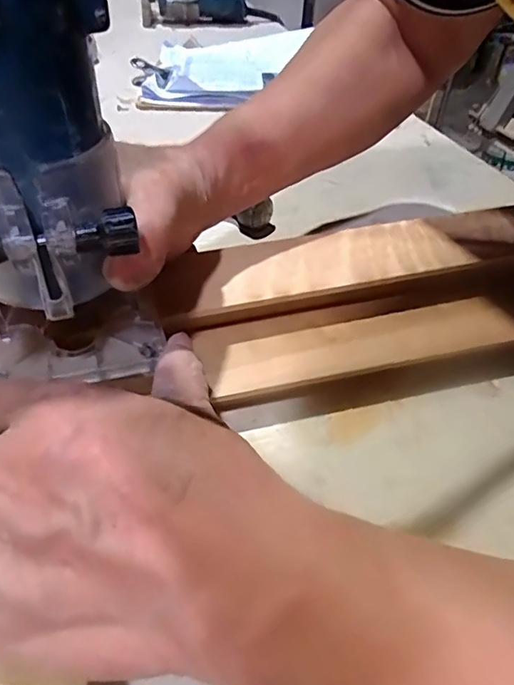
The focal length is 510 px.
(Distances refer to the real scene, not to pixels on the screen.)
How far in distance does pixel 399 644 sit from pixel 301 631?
2.5 centimetres

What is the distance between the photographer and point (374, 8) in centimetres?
34.4

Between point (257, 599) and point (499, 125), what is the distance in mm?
2150

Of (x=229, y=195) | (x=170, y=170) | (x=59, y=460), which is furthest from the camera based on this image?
(x=229, y=195)

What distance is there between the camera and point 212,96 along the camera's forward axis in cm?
66.3

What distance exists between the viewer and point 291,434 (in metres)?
0.29

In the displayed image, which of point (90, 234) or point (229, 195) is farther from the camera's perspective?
point (229, 195)

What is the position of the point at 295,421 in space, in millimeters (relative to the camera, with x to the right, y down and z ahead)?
(22, 45, 299)

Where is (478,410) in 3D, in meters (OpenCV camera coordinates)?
(0.132, 0.040, 0.313)

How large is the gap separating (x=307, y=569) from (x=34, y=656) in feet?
0.29

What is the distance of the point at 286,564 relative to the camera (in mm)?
149

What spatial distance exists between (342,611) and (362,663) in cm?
1.2

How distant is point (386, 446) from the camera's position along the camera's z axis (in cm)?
29.0

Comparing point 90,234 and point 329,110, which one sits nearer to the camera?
point 90,234

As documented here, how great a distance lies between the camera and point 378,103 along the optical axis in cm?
35.9

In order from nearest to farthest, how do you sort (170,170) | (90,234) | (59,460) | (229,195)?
1. (59,460)
2. (90,234)
3. (170,170)
4. (229,195)

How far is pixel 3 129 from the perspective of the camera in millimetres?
173

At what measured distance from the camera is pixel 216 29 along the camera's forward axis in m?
1.00

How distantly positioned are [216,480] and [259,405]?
0.464 feet

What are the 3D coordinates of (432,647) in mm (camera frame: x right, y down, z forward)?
(44, 77, 134)

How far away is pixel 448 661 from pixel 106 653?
0.10 meters

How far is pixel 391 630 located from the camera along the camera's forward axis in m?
0.14

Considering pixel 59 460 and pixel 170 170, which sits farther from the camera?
pixel 170 170
